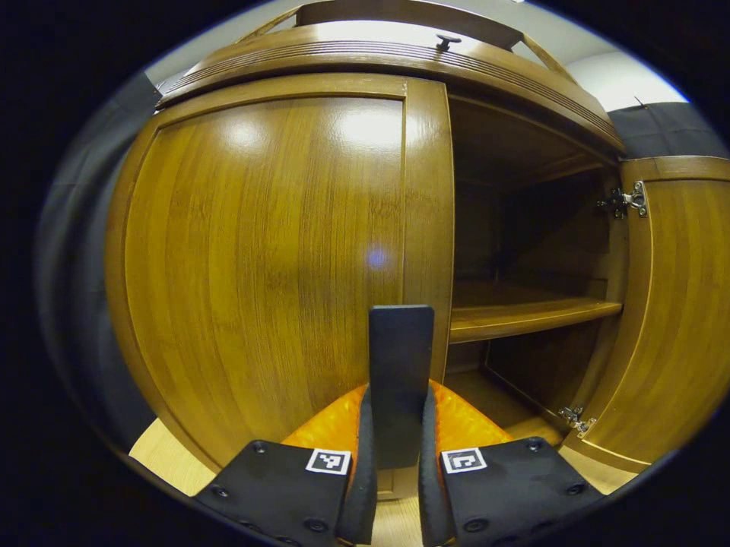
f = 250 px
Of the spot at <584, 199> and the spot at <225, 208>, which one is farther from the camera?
spot at <584, 199>

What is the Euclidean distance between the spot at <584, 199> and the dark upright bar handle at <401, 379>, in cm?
38.2

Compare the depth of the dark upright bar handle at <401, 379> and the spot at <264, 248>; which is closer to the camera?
dark upright bar handle at <401, 379>

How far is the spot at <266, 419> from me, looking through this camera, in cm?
15.2

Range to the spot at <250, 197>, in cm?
13.2

